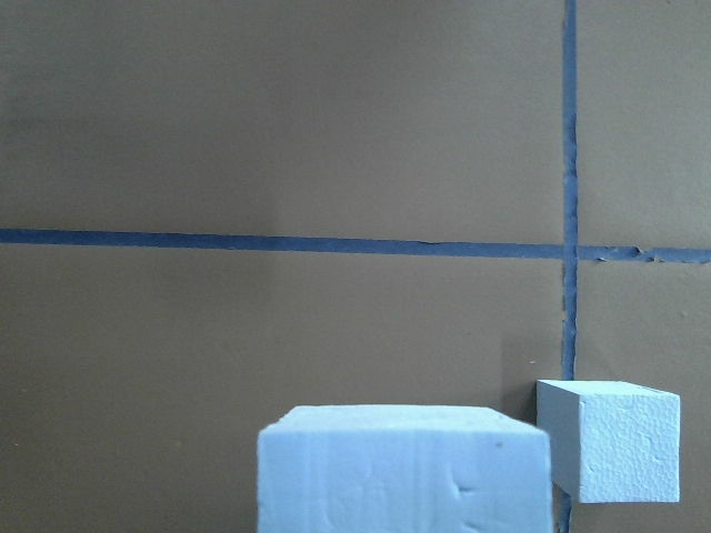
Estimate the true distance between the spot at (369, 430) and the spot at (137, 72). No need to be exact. 0.32 m.
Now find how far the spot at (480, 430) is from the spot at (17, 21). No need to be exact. 0.41 m.
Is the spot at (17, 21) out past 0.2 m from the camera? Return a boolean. True
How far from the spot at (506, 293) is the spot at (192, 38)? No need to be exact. 0.28 m.
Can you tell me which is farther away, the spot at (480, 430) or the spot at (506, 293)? The spot at (506, 293).
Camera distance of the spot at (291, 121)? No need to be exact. 0.36 m.
